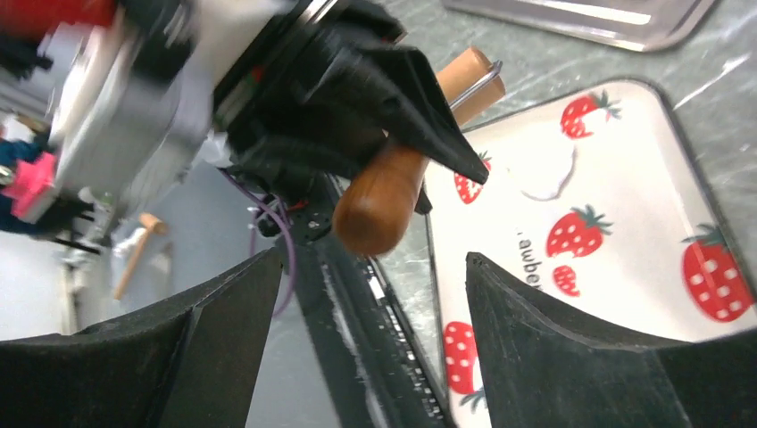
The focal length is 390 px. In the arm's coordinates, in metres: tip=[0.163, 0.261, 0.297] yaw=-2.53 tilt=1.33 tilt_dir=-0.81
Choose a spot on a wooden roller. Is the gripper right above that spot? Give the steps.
Wooden roller: pixel (374, 209)
Where the gripper would land: (370, 260)
Offset right in the image ≈ 0.011 m
Offset up in the image ≈ 0.013 m
Image right, in the arm's axes = (cos(yaw), sin(yaw)) = (cos(-2.53), sin(-2.53)) = (-0.819, -0.574)
Image up, in the arm's axes = (-sin(yaw), cos(yaw)) = (0.574, -0.819)
Move = offset right · image right + offset up · image up = 0.011 · (-0.819, -0.574) + 0.013 · (0.574, -0.819) = (-0.002, -0.017) m
New position = tip + move = (0.163, 0.261) + (-0.002, -0.017) = (0.161, 0.244) m
Length of the move = √((-0.002)² + (-0.017)²) = 0.017 m
Lined up (within 0.02 m)? 0.017 < 0.02, so yes
